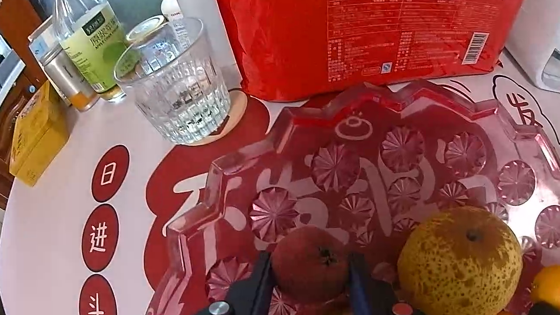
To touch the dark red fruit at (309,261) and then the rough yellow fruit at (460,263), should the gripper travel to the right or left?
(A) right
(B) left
A
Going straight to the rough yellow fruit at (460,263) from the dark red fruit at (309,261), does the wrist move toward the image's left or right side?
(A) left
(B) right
B
